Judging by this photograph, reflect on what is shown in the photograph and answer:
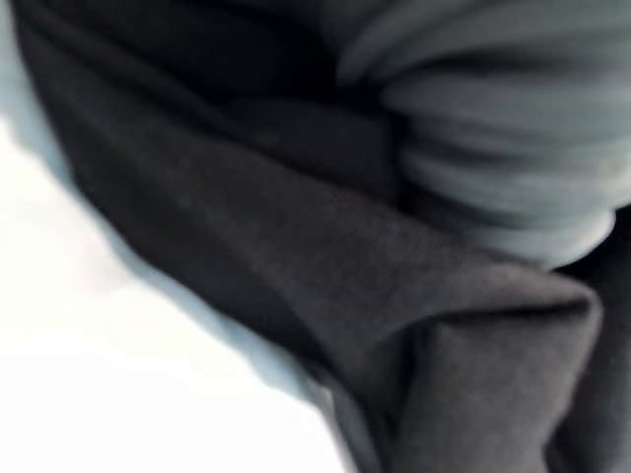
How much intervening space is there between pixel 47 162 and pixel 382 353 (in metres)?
0.130

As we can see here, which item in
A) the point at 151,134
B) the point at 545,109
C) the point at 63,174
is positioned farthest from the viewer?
the point at 63,174

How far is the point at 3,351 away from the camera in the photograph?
0.085 m

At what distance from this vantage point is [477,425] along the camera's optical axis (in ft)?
0.200

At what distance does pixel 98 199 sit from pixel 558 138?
117 millimetres

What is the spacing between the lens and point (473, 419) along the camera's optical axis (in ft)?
0.199

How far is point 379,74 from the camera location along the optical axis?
6.0 centimetres

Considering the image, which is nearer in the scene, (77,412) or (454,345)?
(454,345)

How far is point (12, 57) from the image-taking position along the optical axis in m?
0.104

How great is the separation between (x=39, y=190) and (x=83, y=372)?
6.4 cm

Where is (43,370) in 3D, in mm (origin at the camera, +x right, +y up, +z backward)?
(-85, -38, -90)

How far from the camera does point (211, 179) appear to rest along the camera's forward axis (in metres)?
0.072

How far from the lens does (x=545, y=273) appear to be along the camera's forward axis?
0.197ft

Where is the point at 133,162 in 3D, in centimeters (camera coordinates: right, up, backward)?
(-4.9, 2.2, -7.8)

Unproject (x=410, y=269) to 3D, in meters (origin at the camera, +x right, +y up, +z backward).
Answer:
(0.018, -0.005, -0.060)

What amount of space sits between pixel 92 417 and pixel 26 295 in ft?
0.143

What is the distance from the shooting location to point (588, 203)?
61mm

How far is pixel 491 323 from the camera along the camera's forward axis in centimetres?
6.1

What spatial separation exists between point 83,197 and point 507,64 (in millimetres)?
119

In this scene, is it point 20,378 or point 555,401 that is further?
point 20,378

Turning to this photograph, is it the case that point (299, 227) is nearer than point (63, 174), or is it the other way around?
point (299, 227)

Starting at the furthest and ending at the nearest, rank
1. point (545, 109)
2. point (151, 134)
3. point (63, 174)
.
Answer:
1. point (63, 174)
2. point (151, 134)
3. point (545, 109)

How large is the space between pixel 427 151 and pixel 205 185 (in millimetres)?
52
